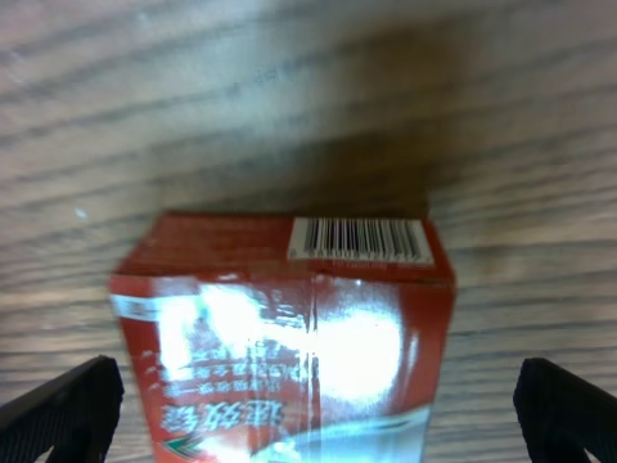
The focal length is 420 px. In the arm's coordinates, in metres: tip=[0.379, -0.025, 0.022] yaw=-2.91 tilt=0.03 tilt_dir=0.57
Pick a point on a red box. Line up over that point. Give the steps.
Red box: at (283, 310)
Where the gripper would land: (311, 382)
Error right in the image ≈ -0.006 m
Error up in the image ≈ 0.022 m
Image right, in the arm's axes = (cos(yaw), sin(yaw)) = (cos(-2.91), sin(-2.91)) = (-0.973, -0.230)
Image up, in the arm's axes = (-sin(yaw), cos(yaw)) = (0.230, -0.973)
Move = error right × image right + error up × image up = -0.006 × (-0.973, -0.230) + 0.022 × (0.230, -0.973) = (0.011, -0.020) m
New position = tip + move = (0.379, -0.025) + (0.011, -0.020) = (0.390, -0.045) m
Distance to move = √(0.011² + (-0.020)²) = 0.023 m
Lined up to begin with (within 0.02 m)? 0.023 ≥ 0.02, so no
